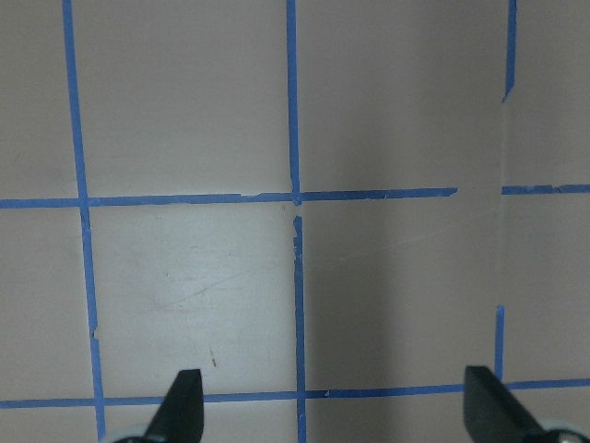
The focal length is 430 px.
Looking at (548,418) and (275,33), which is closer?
(275,33)

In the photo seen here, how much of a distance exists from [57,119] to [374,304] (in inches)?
16.09

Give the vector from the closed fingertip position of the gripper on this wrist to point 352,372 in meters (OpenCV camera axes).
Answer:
(0.053, 0.121, 0.350)

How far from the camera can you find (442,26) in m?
0.464

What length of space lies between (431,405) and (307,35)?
45.4 cm

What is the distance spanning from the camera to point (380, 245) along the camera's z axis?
1.616ft

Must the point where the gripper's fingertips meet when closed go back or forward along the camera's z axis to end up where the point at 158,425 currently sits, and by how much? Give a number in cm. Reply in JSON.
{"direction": "back", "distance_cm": 4.8}

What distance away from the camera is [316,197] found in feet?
1.585

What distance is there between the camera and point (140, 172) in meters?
0.473

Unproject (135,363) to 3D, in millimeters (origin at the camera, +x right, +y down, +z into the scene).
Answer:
(-190, 164, 500)

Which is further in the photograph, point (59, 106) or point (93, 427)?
point (93, 427)

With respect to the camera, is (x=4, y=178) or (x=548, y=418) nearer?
(x=4, y=178)

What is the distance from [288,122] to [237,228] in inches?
5.16

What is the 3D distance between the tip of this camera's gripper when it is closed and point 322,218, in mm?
333

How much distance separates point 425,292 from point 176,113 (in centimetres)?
34.7

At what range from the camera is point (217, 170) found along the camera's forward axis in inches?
18.71

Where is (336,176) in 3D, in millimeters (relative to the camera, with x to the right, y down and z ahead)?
(44, -52, 481)

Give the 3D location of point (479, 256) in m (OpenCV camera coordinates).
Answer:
(0.212, 0.038, 0.498)

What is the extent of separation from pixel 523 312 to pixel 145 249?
448mm

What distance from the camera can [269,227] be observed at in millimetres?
485

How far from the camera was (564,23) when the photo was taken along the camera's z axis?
46.8 cm

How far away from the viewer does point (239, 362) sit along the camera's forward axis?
0.504 m

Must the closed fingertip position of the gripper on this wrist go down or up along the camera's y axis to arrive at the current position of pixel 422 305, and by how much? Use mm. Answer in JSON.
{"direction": "down", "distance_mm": 40}

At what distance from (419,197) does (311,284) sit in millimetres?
159

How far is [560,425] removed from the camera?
52.8 cm
